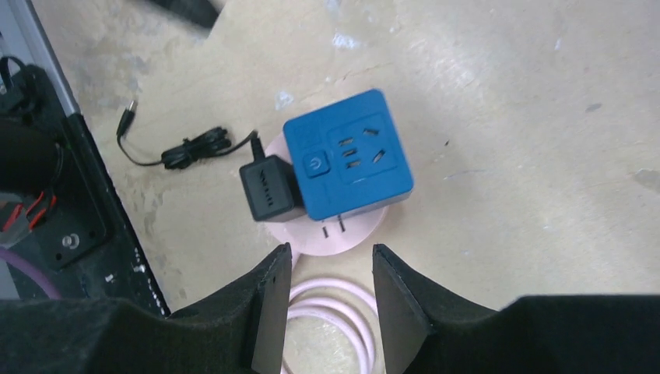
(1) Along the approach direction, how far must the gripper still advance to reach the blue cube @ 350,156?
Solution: 2.2 inches.
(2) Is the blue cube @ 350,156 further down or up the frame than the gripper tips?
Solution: Up.
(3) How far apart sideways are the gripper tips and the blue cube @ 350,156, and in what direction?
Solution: 0.4 inches to the right.
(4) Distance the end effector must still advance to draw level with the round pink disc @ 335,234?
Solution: 2.3 inches.
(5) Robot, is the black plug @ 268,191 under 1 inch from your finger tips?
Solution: Nope.
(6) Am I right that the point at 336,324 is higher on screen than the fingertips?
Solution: Nope.
